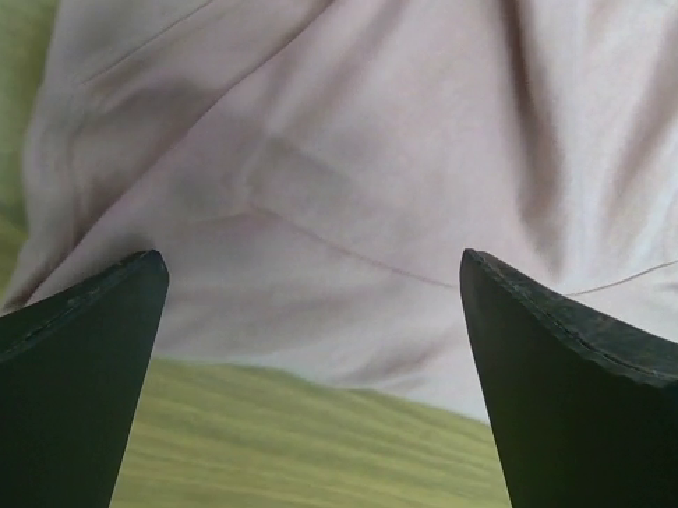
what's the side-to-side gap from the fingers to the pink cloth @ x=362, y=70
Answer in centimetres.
From here, 1.5 cm to the right.
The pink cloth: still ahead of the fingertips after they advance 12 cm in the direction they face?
no
